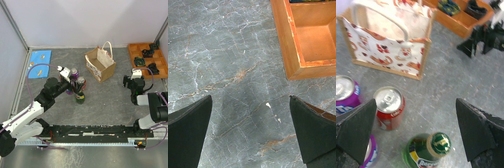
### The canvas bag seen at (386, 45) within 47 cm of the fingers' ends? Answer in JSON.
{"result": true}

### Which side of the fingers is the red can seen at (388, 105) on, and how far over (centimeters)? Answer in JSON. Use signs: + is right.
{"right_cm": -5.0}

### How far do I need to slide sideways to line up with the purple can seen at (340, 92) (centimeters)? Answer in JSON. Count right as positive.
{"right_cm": -13.8}

